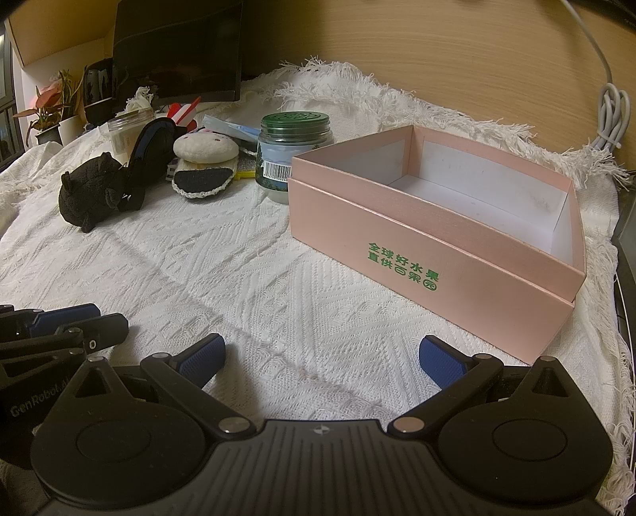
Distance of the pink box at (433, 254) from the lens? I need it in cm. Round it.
15 centimeters
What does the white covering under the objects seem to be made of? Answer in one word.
Fabric
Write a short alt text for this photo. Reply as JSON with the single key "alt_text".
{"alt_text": "A robot gripper facing a table with a white fringed cloth, an open pink box, a green-lidded jar and small plush toys"}
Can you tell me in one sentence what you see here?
My gripper is open over a table covered by a white fringed cloth, with an open pink box on the right and a green-lidded jar and small plush items further back.
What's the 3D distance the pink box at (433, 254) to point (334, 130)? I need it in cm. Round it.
30 centimeters
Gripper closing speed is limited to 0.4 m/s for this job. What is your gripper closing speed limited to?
My gripper closing speed is limited to 0.4 m/s.
